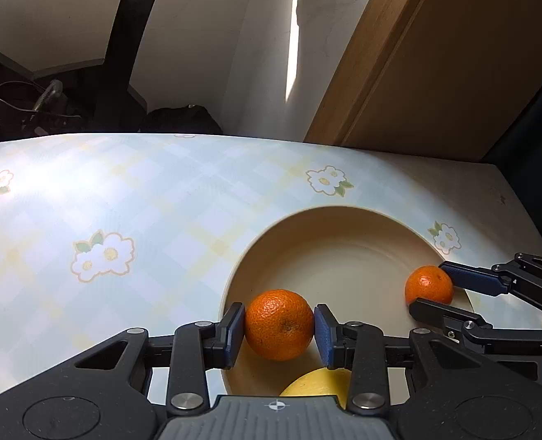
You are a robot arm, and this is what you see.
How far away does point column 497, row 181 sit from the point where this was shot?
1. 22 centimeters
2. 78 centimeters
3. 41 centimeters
3
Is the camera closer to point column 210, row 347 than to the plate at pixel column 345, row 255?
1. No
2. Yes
2
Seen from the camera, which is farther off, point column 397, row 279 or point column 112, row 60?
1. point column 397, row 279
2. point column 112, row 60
2
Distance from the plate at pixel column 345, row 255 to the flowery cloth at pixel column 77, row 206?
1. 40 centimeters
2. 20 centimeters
2
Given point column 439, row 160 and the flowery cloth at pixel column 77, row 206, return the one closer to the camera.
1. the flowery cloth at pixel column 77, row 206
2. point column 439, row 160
1
